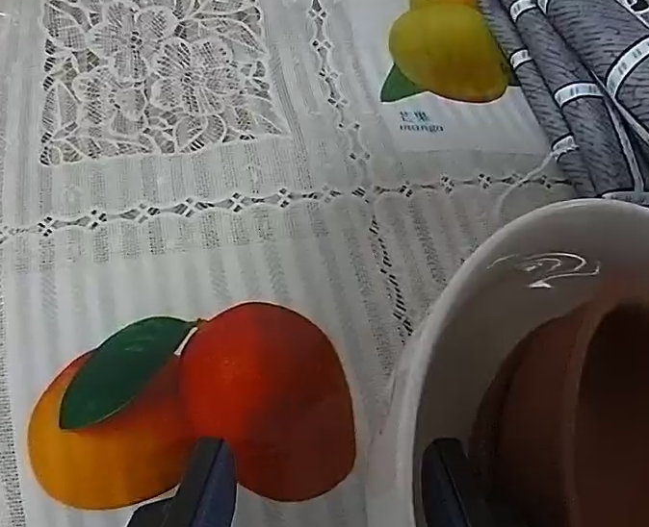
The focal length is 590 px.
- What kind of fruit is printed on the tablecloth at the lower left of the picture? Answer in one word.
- Mango
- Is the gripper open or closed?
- It is open.
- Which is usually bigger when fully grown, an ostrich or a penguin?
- An ostrich is usually much bigger than a penguin.
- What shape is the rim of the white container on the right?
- Its rim is rounded, curving like part of a circle or oval.
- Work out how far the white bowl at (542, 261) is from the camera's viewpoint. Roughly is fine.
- 120 mm
